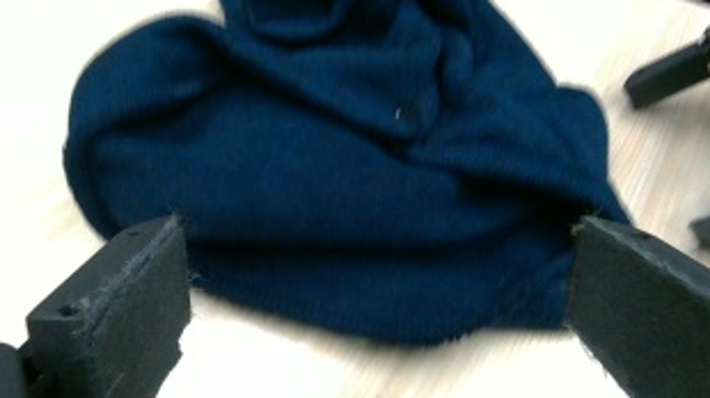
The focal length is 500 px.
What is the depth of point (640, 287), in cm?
7.8
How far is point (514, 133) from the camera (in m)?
0.20
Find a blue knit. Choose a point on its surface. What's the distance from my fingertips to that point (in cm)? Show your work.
Where the fingertips would meet: pixel (376, 245), depth ≈ 11.4 cm
Blue knit: pixel (365, 147), depth ≈ 19.2 cm
Ahead = object depth − fingertip depth = 19.2 − 11.4 = 7.8 cm
Right of the fingertips ≈ 0.2 cm
Down from the fingertips ≈ -3.3 cm
Distance = √(ahead² + right² + down²) = √(7.8² + 0.2² + (-3.3)²) = 8.5 cm
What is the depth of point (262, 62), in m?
0.19
